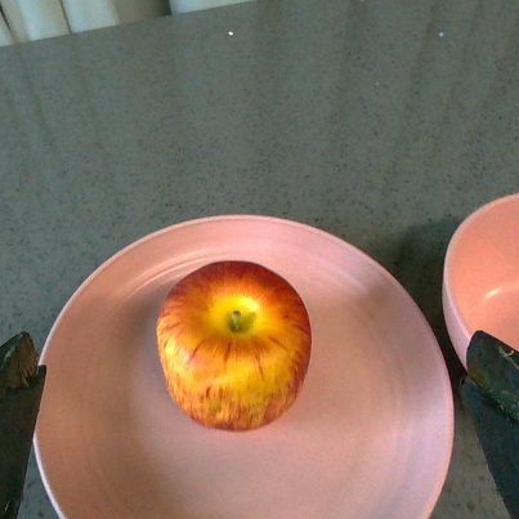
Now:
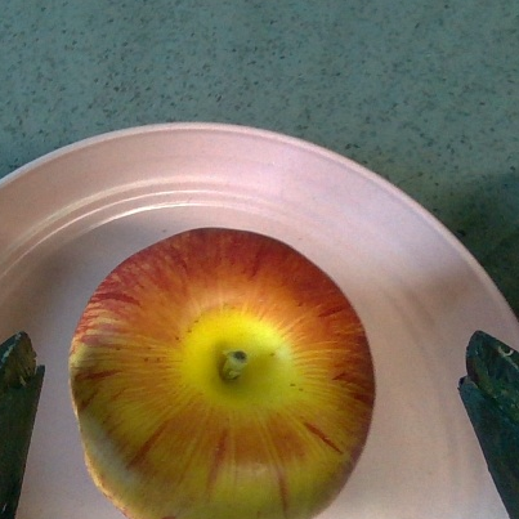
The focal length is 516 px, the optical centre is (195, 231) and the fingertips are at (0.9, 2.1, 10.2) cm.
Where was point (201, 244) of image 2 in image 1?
[215, 267]
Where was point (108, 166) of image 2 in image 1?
[165, 248]
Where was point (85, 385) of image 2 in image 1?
[165, 333]
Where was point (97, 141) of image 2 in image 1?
[158, 234]
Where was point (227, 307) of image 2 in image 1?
[229, 292]
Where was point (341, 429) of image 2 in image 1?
[287, 339]
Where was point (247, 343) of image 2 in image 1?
[241, 309]
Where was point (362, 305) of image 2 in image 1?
[331, 311]
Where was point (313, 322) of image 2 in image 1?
[271, 295]
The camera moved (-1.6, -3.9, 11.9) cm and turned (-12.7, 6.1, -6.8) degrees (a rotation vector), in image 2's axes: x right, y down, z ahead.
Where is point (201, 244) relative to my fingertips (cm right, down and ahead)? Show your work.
In image 1: (215, 267)
Lens distortion: small
With the camera's turn undone = (215, 267) rotated by (12.7, -6.1, 6.8) degrees = (162, 151)
Parallax in y = 151 − 244 = -93 px
Pixels from centre = 151 − 231 = -80 px
Depth = (focal length × move down − pixels from centre × move ahead) / parallax = (516 × (-3.9) − (-80) × 11.9) / (-93) = (-2012.4 − (-952)) / (-93) = -1060.4 / (-93) = 11.4 cm
Right of the camera = (x − centre x) × depth / focal length = (201 − 195) × 11.4 / 516 = 0.1 cm
Down from the camera = (y − centre y) × depth / focal length = (244 − 231) × 11.4 / 516 = 0.3 cm
From the fingertips = (right, down, depth) − fingertips = (0.1, 0.3, 11.4) − (0.9, 2.1, 10.2) = (-0.8, -1.8, 1.2) cm
Would closing now pinch that exact spot? no
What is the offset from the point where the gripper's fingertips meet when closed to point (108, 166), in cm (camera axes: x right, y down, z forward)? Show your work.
In image 1: (165, 248)
Lens distortion: small
With the camera's turn undone = (165, 248) rotated by (12.7, -6.1, 6.8) degrees = (113, 125)
Parallax in y = 125 − 166 = -41 px
Pixels from centre = 125 − 231 = -106 px
Depth = (focal length × move down − pixels from centre × move ahead) / parallax = (516 × (-3.9) − (-106) × 11.9) / (-41) = (-2012.4 − (-1261.4)) / (-41) = -751 / (-41) = 18.3 cm
Right of the camera = (x − centre x) × depth / focal length = (108 − 195) × 18.3 / 516 = -3.1 cm
Down from the camera = (y − centre y) × depth / focal length = (166 − 231) × 18.3 / 516 = -2.3 cm
From the fingertips = (right, down, depth) − fingertips = (-3.1, -2.3, 18.3) − (0.9, 2.1, 10.2) = (-4.0, -4.4, 8.1) cm
Would closing now pinch that exact spot? no
